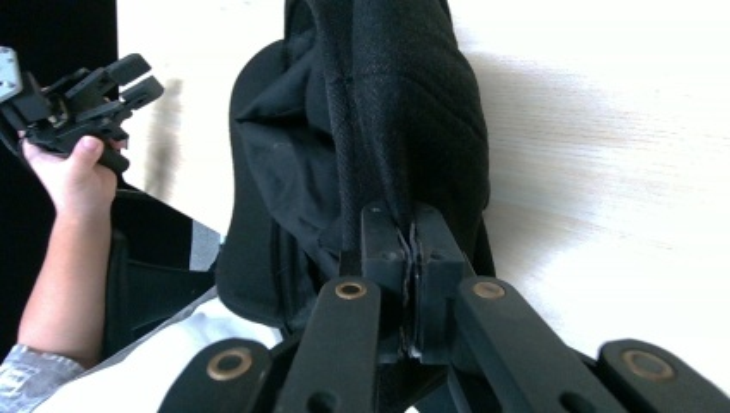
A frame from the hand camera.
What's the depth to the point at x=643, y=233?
17.5 cm.

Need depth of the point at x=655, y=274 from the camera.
17.4 cm.

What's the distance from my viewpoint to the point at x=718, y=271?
15.9 cm.

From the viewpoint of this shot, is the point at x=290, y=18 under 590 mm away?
Yes.

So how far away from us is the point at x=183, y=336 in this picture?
42.7 cm.

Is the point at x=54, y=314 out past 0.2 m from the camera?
Yes.

